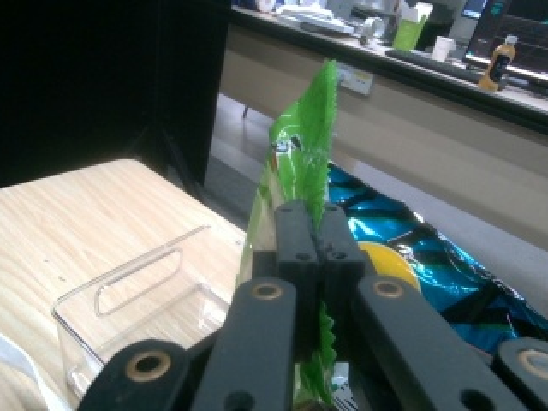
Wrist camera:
Question: closer one? point (x=96, y=112) / point (x=238, y=98)
Answer: Point (x=96, y=112).

Question: I wonder if point (x=389, y=341) is further away from the camera than point (x=218, y=17). Return a boolean.
Answer: False

Question: Is the distance from the camera to point (x=343, y=180) smaller than the distance from the camera to point (x=509, y=29)? Return a boolean.
Answer: True

Question: Under 0.03 metres from the camera, point (x=495, y=381)? Return a boolean.
Answer: False

Question: Checking: how far is point (x=96, y=112) from point (x=218, y=17) in m?
Answer: 0.52 metres.

